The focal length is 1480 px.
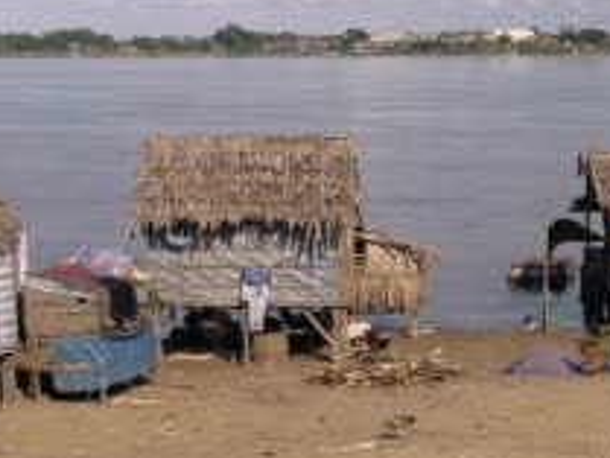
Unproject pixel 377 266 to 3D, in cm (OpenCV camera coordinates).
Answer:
(100, 52, 2014)

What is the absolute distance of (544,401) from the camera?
16.7m

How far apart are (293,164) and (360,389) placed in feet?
10.6

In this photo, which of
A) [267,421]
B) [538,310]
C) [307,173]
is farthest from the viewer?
[538,310]

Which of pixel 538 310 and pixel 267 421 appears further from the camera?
pixel 538 310

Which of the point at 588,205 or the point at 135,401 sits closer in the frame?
the point at 135,401

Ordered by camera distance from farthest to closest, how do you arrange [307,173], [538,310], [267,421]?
[538,310], [307,173], [267,421]

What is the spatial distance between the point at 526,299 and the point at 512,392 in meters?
9.49

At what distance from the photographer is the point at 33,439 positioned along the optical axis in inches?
609

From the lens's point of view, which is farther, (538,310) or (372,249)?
(538,310)

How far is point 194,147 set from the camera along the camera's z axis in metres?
19.4

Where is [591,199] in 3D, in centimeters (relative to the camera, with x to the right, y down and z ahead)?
(430, -44, 2194)

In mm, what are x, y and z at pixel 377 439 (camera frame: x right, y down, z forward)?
(747, 2148, 15059)

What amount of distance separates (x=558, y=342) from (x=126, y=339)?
268 inches

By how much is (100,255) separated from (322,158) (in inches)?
147

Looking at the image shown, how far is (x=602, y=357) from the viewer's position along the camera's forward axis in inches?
751

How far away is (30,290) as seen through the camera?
17157 mm

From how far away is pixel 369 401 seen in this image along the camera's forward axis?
673 inches

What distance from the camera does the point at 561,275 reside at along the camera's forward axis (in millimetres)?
27981

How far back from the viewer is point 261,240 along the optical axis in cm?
1920

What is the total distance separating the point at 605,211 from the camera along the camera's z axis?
2095 centimetres

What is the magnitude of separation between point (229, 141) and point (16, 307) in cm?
392

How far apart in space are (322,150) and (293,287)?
5.98 ft
